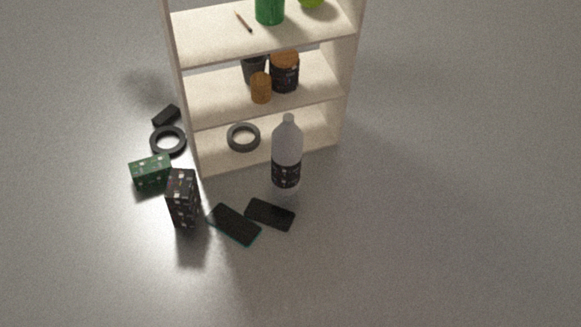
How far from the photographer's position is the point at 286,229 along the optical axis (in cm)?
139.5

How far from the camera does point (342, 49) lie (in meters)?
1.34

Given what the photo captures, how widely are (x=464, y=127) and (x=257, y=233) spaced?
0.81 meters

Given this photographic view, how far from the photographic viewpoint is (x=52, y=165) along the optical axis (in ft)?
4.94

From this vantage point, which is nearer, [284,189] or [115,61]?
[284,189]

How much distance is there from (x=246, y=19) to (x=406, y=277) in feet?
2.66

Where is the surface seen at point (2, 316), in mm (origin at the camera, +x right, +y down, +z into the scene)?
(-726, 385, 1231)

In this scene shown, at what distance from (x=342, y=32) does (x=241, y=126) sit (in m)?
0.51

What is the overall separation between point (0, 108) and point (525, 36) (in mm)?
1986

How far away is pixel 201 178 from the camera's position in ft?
4.88

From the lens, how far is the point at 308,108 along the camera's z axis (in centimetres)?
167.0

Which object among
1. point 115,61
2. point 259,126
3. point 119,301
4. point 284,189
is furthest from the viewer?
point 115,61

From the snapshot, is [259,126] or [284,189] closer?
[284,189]

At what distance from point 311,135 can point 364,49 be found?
1.638 feet

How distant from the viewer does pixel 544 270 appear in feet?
4.45

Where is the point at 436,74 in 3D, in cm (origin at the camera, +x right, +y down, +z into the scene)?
(54.9, -33.4, 181.1)

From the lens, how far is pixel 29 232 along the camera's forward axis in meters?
1.37

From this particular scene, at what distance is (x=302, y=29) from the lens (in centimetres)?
122.2

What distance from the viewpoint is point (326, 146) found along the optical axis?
158.1 centimetres

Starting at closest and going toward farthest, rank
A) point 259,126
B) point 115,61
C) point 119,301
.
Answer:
point 119,301, point 259,126, point 115,61

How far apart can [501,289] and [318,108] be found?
80.2 cm

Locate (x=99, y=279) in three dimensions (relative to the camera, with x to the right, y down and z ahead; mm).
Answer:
(-509, 309, 1296)
